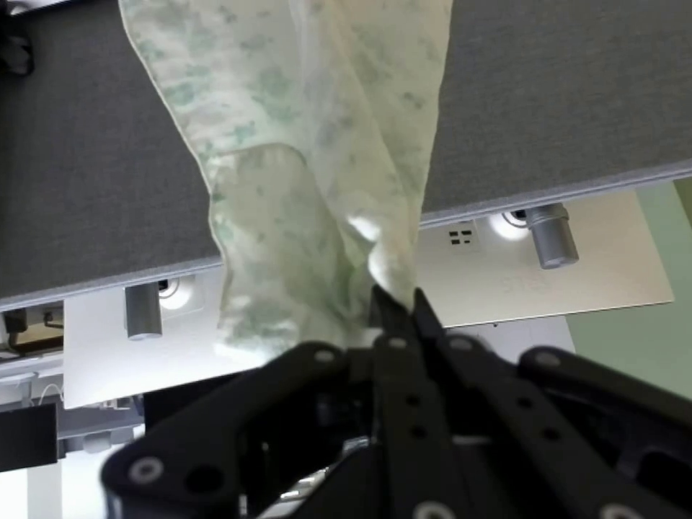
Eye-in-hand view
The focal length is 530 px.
(1) What's the camera depth reading for the spot at pixel (477, 45)? Answer in a sentence.
Solution: The estimated depth of the spot at pixel (477, 45) from the camera is 25.9 in.
(2) What's the camera depth reading for the spot at pixel (47, 292)? Answer in a sentence.
Solution: The estimated depth of the spot at pixel (47, 292) from the camera is 24.6 in.
(3) What's the camera depth reading for the spot at pixel (442, 207)? Answer in a sentence.
Solution: The estimated depth of the spot at pixel (442, 207) from the camera is 23.9 in.
(4) What's the camera depth reading for the spot at pixel (393, 343)? Answer in a sentence.
Solution: The estimated depth of the spot at pixel (393, 343) from the camera is 5.1 in.
(5) What's the camera depth reading for the spot at pixel (569, 391)? Answer in a sentence.
Solution: The estimated depth of the spot at pixel (569, 391) from the camera is 4.6 in.
(6) What's the camera depth reading for the spot at pixel (81, 163)? Answer in a sentence.
Solution: The estimated depth of the spot at pixel (81, 163) from the camera is 26.2 in.
(7) How far from the camera would you say the spot at pixel (255, 375) is? Answer in a sentence.
Solution: The spot at pixel (255, 375) is at a depth of 4.4 in.
